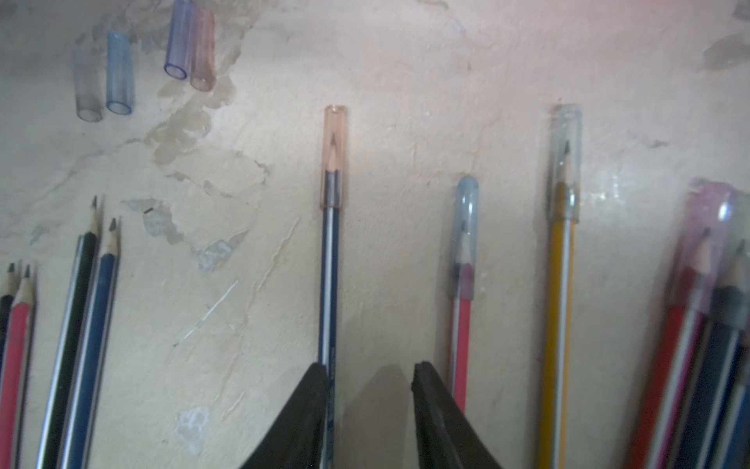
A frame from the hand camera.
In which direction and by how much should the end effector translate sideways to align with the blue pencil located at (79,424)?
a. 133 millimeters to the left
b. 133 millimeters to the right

a

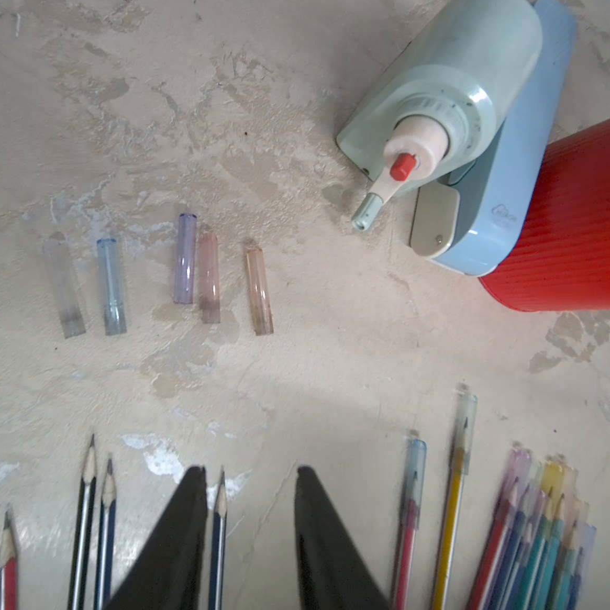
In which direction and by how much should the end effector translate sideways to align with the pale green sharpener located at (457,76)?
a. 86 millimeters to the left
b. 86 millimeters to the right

b

